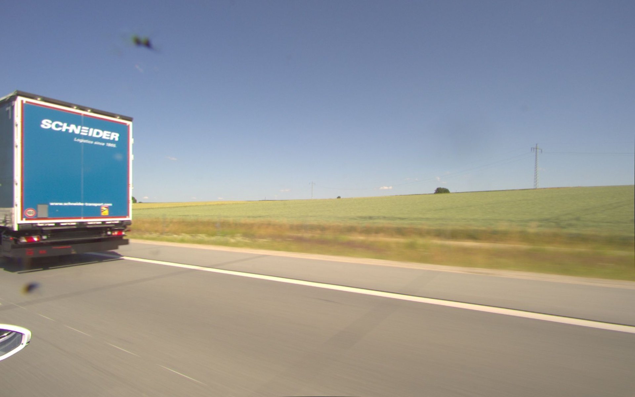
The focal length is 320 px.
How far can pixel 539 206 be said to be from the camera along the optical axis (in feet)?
147

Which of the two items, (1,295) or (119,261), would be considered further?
(119,261)

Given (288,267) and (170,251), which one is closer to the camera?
(288,267)

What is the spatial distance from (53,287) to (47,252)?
127 centimetres

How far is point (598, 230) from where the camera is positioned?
20.6 m

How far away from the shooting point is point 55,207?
6850 mm

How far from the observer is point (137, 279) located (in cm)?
680

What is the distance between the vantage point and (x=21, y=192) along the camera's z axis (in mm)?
7062

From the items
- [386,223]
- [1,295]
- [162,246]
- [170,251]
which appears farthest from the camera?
[386,223]

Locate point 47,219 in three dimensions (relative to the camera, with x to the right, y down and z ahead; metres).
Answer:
(-5.57, 0.30, 6.70)

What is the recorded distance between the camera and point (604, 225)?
860 inches

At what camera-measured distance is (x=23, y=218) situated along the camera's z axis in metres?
6.89

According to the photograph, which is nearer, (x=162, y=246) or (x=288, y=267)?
(x=288, y=267)

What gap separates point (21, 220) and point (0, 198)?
1.52 metres

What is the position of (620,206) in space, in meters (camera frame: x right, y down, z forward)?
(38.03, 0.29, 40.79)

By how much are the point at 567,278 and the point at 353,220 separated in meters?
23.8

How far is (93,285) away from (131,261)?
2609mm

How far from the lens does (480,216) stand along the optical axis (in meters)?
34.1

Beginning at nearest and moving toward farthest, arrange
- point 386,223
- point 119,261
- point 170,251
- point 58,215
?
point 58,215 < point 119,261 < point 170,251 < point 386,223

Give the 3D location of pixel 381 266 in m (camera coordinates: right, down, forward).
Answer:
(1.59, 1.50, 8.17)

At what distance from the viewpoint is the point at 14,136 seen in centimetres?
729

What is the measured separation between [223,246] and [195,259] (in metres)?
3.24

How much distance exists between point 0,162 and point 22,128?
1.62 m
